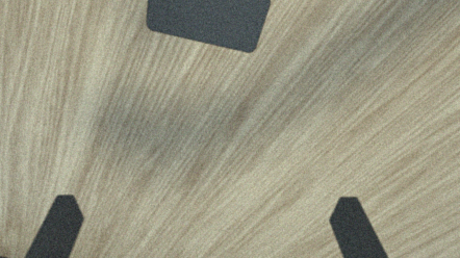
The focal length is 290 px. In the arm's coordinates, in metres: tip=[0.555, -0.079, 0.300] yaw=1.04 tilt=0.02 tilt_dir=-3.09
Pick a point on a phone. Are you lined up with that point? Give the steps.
Phone: at (205, 9)
Going straight down, the gripper lands at: (209, 15)
Gap right in the image: about -0.005 m
Gap up in the image: about 0.006 m
Image right, in the arm's axes = (cos(yaw), sin(yaw)) = (cos(1.04), sin(1.04)) = (0.506, 0.862)
Image up, in the arm's axes = (-sin(yaw), cos(yaw)) = (-0.862, 0.506)
Move = gap right * image right + gap up * image up = -0.005 * (0.506, 0.862) + 0.006 * (-0.862, 0.506) = (-0.008, -0.001) m
New position = tip + move = (0.555, -0.079) + (-0.008, -0.001) = (0.547, -0.080) m
Length of the move = sqrt((-0.008)^2 + (-0.001)^2) = 0.008 m
Lined up (within 0.02 m)? 0.008 < 0.02, so yes
